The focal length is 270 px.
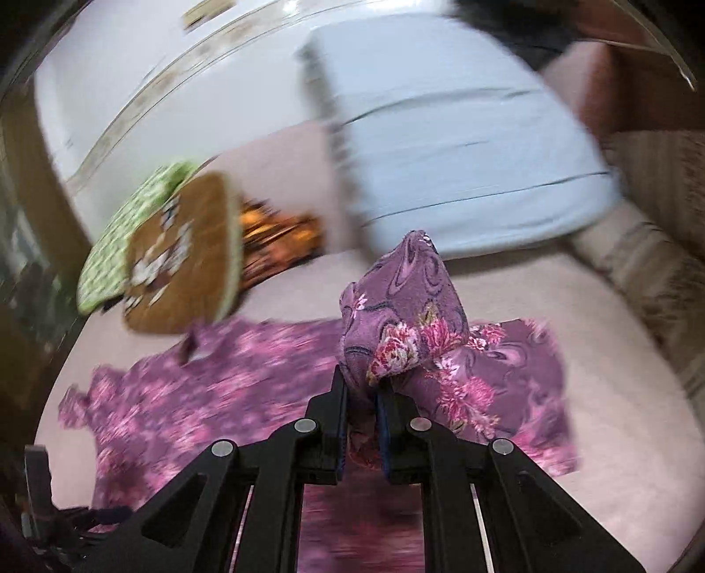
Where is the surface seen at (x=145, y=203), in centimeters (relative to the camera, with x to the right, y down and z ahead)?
(-52.7, -24.3, 49.1)

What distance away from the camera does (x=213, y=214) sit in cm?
37.0

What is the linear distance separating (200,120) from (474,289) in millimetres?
787

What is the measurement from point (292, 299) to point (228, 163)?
303mm

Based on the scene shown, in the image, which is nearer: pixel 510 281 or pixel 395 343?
pixel 395 343

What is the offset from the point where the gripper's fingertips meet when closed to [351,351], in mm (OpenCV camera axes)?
(-3, -18, -32)

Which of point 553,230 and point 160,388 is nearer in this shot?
point 553,230

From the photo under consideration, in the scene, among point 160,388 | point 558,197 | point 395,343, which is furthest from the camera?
point 160,388

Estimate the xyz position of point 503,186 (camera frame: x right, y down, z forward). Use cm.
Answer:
(14.4, -11.3, 22.2)

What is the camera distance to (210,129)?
1.820ft

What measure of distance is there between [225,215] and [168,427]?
12.35 inches

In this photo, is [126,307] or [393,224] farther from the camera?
[126,307]

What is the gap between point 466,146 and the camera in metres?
0.226

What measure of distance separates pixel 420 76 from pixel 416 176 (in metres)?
0.155

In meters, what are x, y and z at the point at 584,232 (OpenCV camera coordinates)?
(0.272, -0.082, 0.232)

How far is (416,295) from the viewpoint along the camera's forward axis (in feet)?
0.340

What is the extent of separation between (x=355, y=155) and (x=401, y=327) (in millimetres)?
212

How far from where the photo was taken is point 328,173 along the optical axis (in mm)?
362

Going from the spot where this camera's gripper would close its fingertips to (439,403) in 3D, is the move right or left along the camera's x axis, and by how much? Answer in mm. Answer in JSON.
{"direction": "right", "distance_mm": 36}

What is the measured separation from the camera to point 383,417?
0.266 ft

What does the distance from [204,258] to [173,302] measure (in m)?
0.081

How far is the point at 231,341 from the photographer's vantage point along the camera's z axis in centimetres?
27.9

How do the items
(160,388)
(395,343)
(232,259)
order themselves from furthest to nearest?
(232,259), (160,388), (395,343)

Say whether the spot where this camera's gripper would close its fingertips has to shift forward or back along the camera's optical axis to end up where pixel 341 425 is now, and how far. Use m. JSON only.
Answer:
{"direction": "back", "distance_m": 0.052}

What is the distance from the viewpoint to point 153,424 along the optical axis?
0.767ft

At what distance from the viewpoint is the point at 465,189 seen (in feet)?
0.747

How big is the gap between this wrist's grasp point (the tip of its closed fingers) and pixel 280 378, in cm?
14.0
